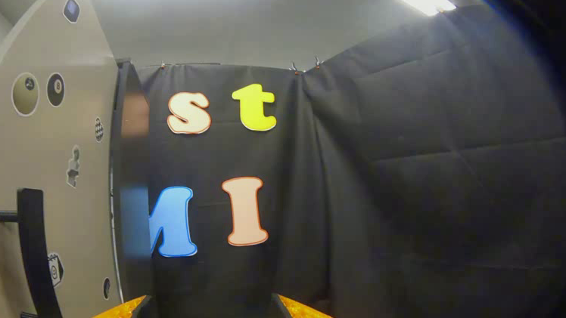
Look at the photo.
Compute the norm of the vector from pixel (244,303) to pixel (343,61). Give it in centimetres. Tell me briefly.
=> Taking depth into account, pixel (244,303) and pixel (343,61) are 124.7 centimetres apart.
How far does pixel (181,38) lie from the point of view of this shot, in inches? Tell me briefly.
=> Looking through the camera, pixel (181,38) is about 43.8 inches away.
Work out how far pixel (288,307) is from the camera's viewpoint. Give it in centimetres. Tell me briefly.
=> Pixel (288,307) lies at roughly 11.3 centimetres from the camera.
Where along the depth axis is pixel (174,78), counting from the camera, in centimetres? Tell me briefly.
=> Pixel (174,78) lies at roughly 102.9 centimetres from the camera.
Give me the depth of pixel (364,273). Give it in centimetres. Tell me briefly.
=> Pixel (364,273) sits 75.1 centimetres from the camera.
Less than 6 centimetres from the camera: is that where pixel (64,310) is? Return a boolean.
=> false
